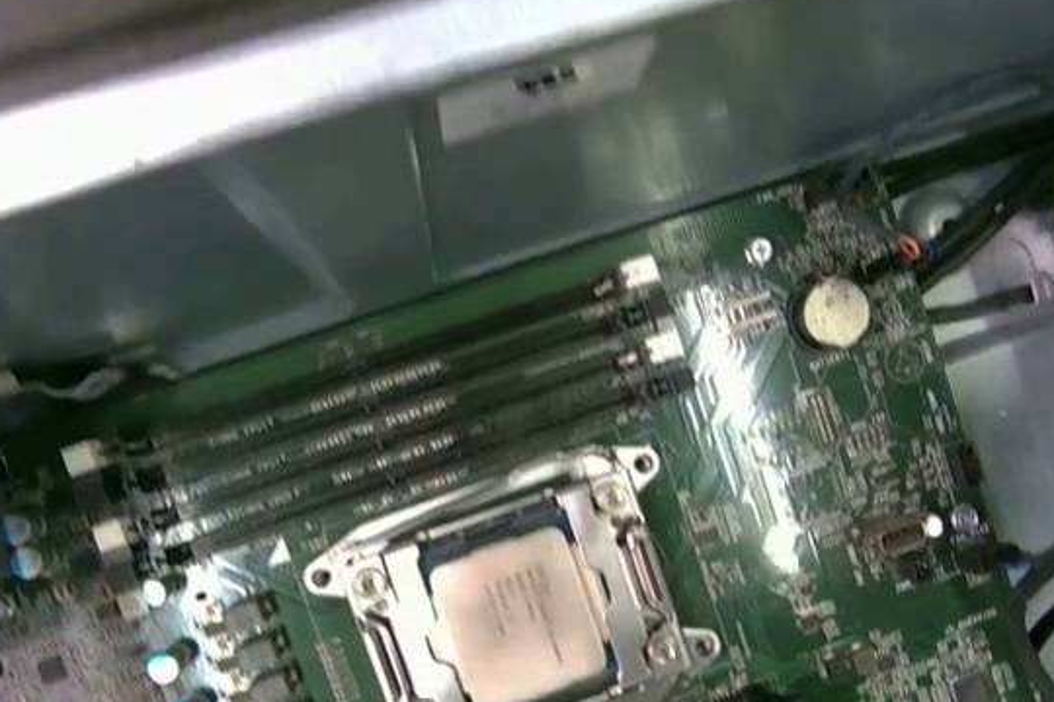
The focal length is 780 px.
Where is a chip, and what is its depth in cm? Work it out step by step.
Position in the image: (522, 626)
Edges: (440, 650), (597, 591)
Span in the image = sqrt((597 - 440)^2 + (650 - 591)^2) = 168 px
Physical span ≈ 4.5 cm
Distance from the camera = focal length * physical span / span in the image = 780 * 4.5 / 168 = 20.9 cm
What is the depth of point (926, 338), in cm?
22.8
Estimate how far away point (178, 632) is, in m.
0.21
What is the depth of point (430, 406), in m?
0.21
